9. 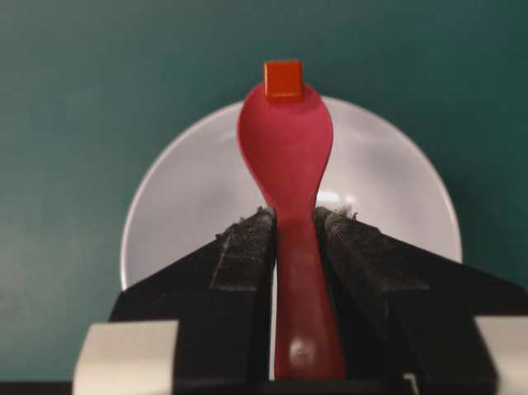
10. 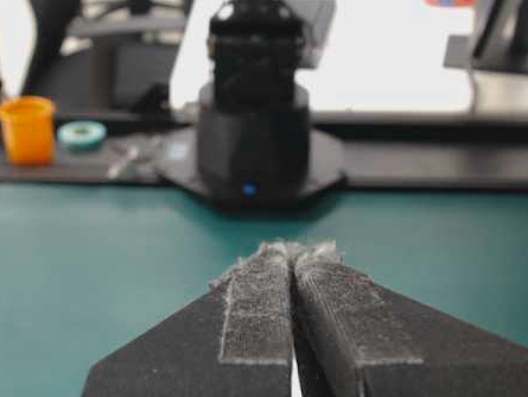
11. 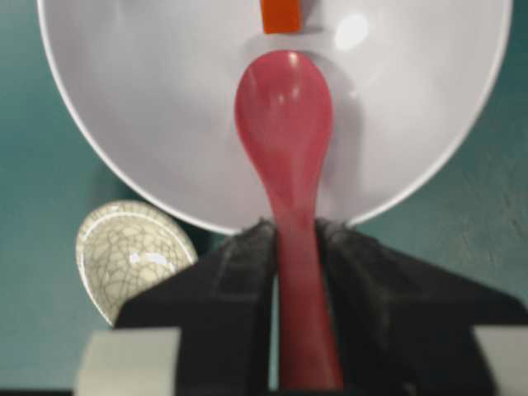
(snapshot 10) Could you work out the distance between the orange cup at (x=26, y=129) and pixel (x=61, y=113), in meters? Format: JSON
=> {"result_m": 0.118}
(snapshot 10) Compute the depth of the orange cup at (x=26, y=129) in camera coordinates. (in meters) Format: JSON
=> {"result_m": 0.852}
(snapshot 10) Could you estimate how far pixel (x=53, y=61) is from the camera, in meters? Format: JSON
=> {"result_m": 1.701}
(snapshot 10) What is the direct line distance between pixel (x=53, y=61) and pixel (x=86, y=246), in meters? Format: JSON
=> {"result_m": 1.088}
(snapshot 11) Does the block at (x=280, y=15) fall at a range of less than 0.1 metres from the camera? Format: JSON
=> {"result": false}
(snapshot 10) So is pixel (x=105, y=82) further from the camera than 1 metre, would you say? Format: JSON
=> {"result": true}
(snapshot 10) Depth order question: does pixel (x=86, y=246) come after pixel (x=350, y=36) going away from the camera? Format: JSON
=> {"result": false}
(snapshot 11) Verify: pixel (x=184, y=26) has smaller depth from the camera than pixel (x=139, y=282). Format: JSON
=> {"result": true}
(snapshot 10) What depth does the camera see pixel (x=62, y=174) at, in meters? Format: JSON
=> {"result_m": 0.836}
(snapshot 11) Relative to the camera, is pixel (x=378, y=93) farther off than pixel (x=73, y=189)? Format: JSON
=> {"result": false}
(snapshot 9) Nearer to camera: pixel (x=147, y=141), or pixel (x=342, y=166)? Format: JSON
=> {"result": "pixel (x=342, y=166)"}
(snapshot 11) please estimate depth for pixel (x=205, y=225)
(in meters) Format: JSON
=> {"result_m": 0.197}
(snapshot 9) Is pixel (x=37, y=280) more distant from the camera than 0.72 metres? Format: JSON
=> {"result": false}
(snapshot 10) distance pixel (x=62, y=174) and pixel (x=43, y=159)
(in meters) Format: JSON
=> {"result_m": 0.053}
